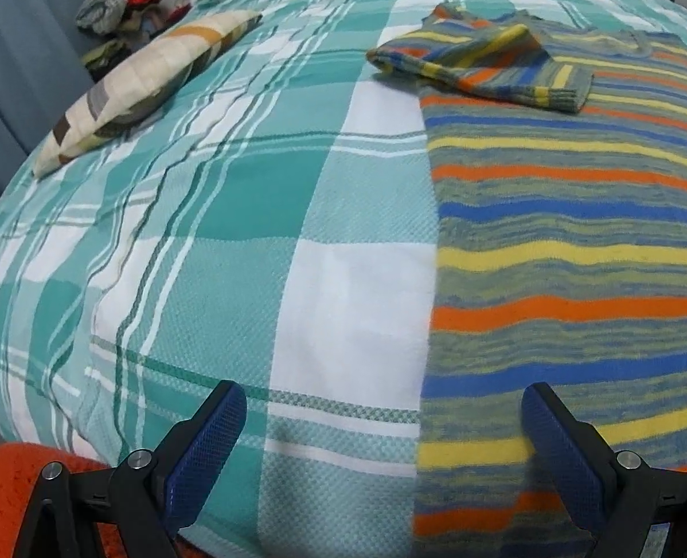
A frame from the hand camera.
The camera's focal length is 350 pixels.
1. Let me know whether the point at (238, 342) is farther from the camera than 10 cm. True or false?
True
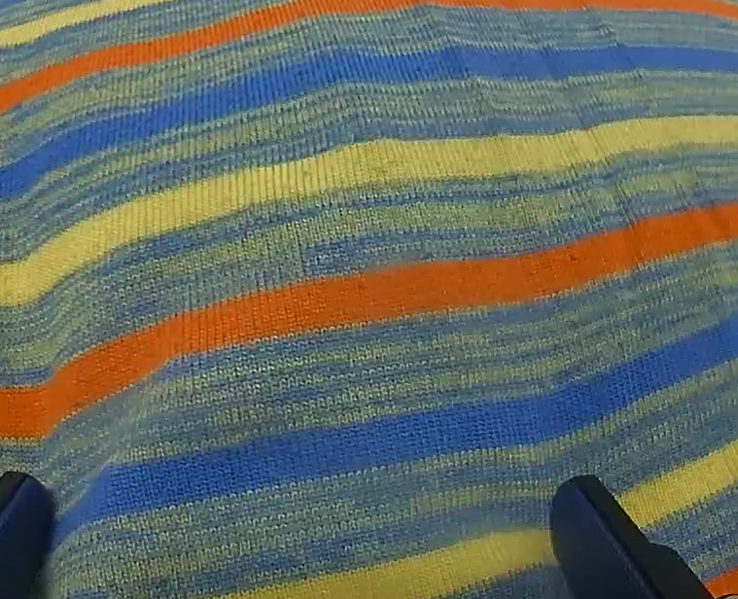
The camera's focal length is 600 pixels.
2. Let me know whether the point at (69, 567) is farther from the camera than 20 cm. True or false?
False
